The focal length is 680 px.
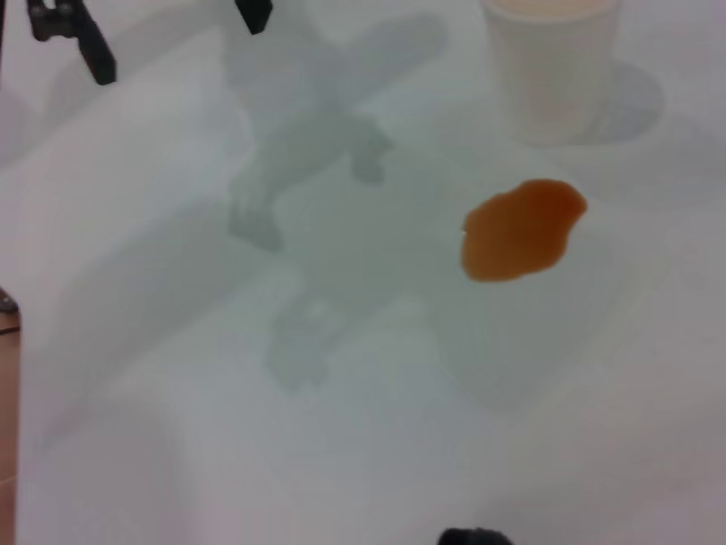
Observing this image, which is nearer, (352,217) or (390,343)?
(390,343)

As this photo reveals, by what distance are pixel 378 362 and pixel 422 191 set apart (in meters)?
0.113

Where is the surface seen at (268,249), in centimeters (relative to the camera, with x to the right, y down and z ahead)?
(-5.7, -1.4, 38.2)

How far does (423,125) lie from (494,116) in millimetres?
43

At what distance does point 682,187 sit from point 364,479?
0.221m

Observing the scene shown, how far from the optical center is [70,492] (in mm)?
310

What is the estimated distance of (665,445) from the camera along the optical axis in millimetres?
278

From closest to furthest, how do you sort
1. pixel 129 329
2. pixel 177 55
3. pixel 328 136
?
pixel 129 329
pixel 328 136
pixel 177 55

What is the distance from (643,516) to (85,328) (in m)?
0.283

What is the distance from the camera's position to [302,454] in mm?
302

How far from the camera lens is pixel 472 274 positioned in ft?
1.137

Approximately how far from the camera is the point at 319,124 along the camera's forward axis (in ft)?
1.448

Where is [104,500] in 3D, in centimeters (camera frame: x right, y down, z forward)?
(-11.7, 9.9, 30.5)

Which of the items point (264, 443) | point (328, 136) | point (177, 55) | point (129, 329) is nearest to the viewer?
point (264, 443)

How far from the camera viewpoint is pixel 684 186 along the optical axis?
35.9 centimetres

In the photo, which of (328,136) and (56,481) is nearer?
(56,481)

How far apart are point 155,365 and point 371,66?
249 millimetres

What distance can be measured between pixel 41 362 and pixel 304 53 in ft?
0.895

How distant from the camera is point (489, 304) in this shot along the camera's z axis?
0.333 metres

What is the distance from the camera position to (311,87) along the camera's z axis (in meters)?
0.466

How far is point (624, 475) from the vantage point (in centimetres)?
27.3

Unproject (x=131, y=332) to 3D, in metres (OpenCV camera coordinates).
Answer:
(-0.126, 0.030, 0.362)

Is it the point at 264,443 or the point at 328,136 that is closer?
the point at 264,443
